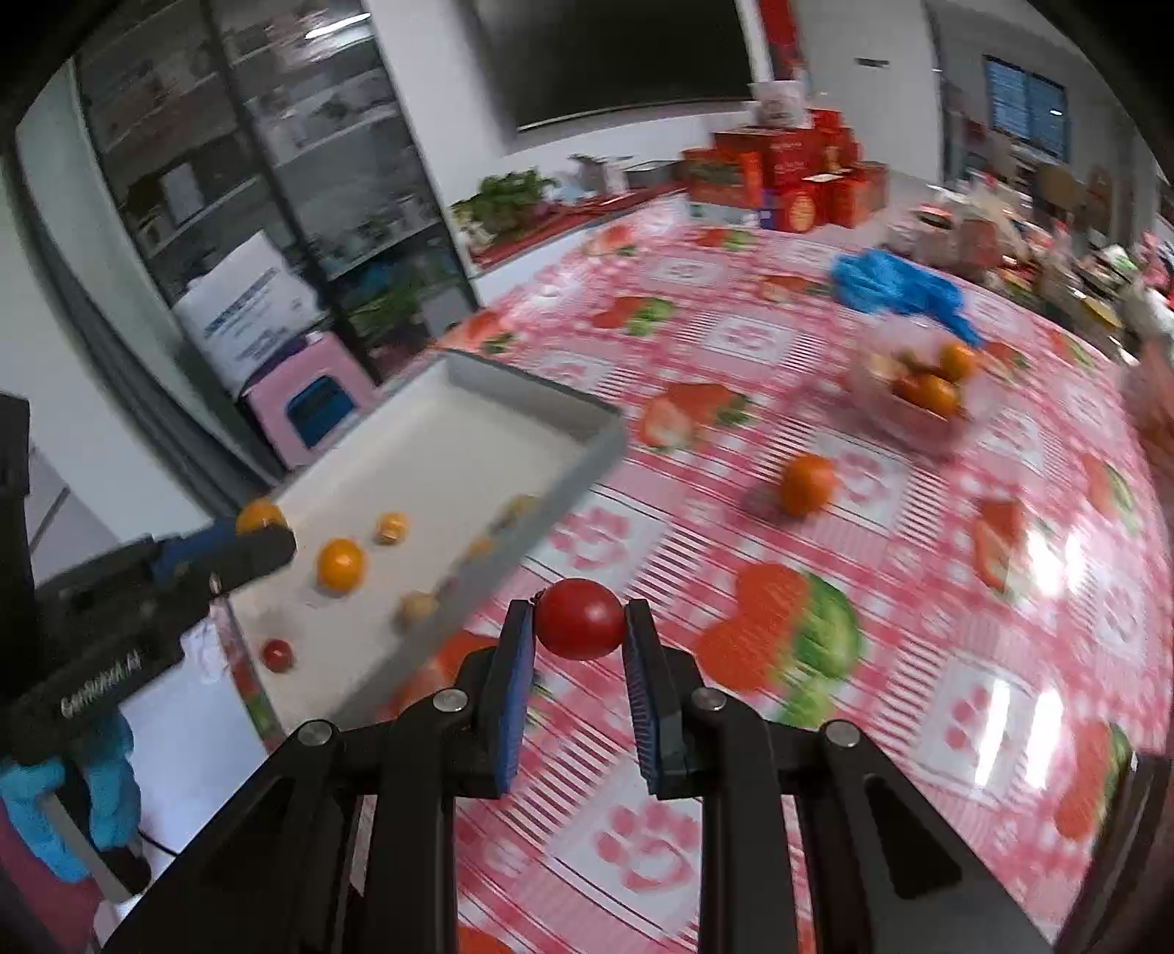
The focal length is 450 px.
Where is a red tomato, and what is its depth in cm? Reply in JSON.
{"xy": [580, 618], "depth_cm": 12.3}
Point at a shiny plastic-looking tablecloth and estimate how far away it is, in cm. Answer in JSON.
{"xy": [918, 588], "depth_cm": 19.5}
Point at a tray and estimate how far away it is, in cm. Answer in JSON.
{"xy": [470, 448], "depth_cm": 34.8}
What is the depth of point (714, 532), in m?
0.254
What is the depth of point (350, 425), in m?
0.355
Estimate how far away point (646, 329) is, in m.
0.409
